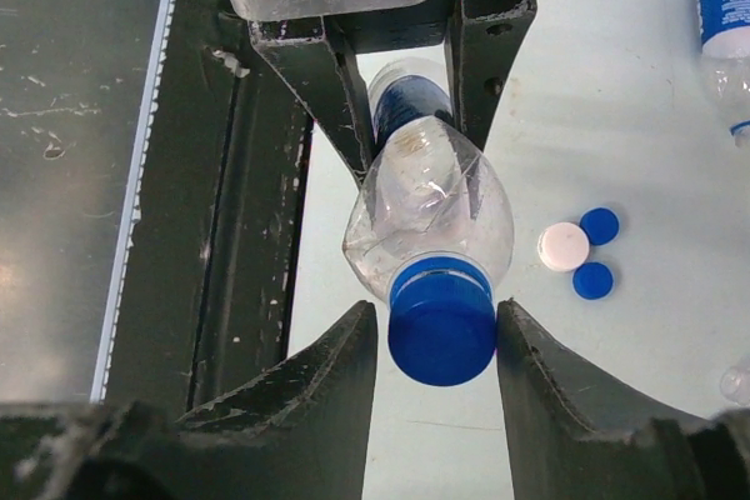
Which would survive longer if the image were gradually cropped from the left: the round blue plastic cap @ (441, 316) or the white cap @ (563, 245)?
the white cap
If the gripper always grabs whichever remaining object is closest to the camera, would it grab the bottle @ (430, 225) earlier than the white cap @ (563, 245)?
yes
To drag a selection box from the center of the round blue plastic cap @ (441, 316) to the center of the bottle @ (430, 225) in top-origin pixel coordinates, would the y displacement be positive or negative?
negative
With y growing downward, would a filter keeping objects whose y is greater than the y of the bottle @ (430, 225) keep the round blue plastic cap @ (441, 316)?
yes
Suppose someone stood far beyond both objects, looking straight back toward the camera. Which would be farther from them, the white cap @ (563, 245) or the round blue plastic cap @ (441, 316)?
the round blue plastic cap
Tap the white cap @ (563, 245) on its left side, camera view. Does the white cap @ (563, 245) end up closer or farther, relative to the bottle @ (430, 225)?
farther
